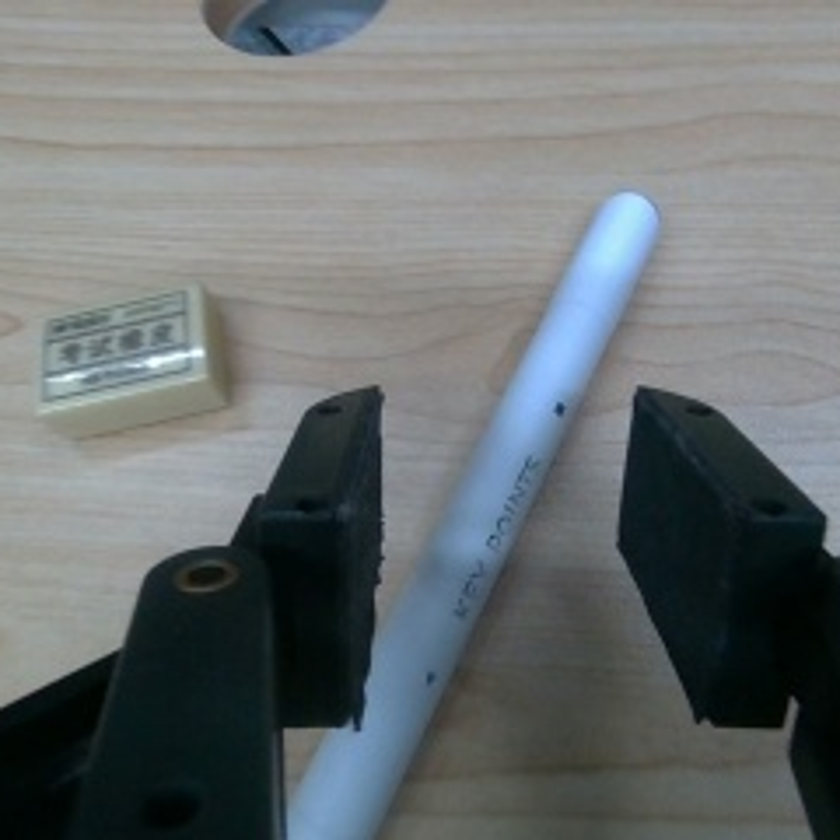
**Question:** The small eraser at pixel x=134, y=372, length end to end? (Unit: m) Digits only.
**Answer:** 0.033

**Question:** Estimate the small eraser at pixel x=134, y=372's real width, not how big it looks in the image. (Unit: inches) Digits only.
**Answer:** 0.9

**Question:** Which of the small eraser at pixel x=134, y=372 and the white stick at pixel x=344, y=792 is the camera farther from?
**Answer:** small eraser

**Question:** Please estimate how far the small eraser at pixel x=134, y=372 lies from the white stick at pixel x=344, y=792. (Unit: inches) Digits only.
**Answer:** 3.1

